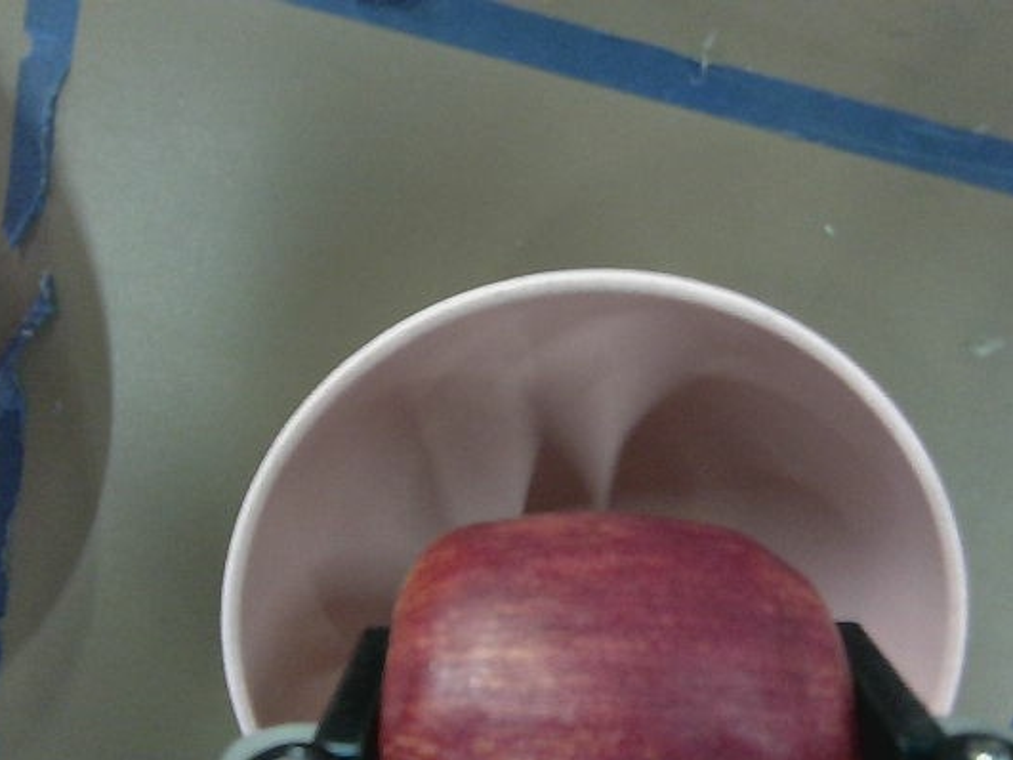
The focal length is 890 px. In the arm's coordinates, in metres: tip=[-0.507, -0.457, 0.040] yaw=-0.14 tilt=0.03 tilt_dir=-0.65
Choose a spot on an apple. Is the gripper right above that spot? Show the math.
Apple: pixel (617, 659)
Going straight down, the gripper lands at: (608, 671)
Gap right in the picture ≈ -0.001 m
Gap up in the picture ≈ 0.019 m
Picture right, in the arm's axes = (cos(yaw), sin(yaw)) = (cos(-0.14), sin(-0.14)) = (0.990, -0.140)
Picture up, in the arm's axes = (-sin(yaw), cos(yaw)) = (0.140, 0.990)
Move = gap right × picture right + gap up × picture up = -0.001 × (0.990, -0.140) + 0.019 × (0.140, 0.990) = (0.002, 0.019) m
Target = tip + move = (-0.507, -0.457) + (0.002, 0.019) = (-0.505, -0.438) m
Length of the move = √(0.002² + 0.019²) = 0.019 m
Lined up (within 0.02 m)? 0.019 < 0.02, so yes
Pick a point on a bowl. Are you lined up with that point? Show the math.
Bowl: pixel (491, 411)
Going straight down, the gripper lands at: (608, 671)
Gap right in the picture ≈ -0.022 m
Gap up in the picture ≈ 0.040 m
Picture right, in the arm's axes = (cos(yaw), sin(yaw)) = (cos(-0.14), sin(-0.14)) = (0.990, -0.140)
Picture up, in the arm's axes = (-sin(yaw), cos(yaw)) = (0.140, 0.990)
Move = gap right × picture right + gap up × picture up = -0.022 × (0.990, -0.140) + 0.040 × (0.140, 0.990) = (-0.016, 0.043) m
Target = tip + move = (-0.507, -0.457) + (-0.016, 0.043) = (-0.523, -0.414) m
Length of the move = √((-0.016)² + 0.043²) = 0.046 m
Lined up (within 0.02 m)? 0.046 ≥ 0.02, so no
